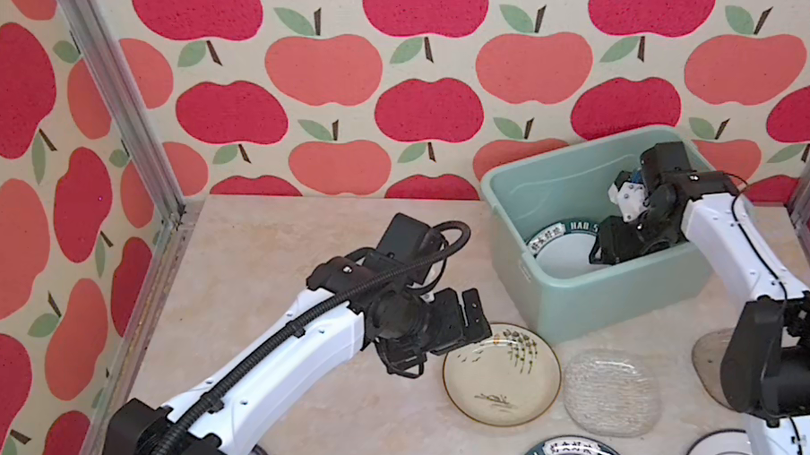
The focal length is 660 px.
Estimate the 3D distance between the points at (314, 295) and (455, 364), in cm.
44.7
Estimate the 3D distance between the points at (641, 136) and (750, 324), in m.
0.520
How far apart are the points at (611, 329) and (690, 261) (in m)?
0.192
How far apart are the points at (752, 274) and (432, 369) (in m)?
0.496
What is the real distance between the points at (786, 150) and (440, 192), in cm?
63.2
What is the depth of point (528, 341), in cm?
102.6
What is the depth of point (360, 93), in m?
1.097
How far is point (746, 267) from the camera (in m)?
0.692
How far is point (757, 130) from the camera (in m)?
1.155
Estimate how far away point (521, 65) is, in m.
1.054
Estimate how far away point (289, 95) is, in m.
1.095
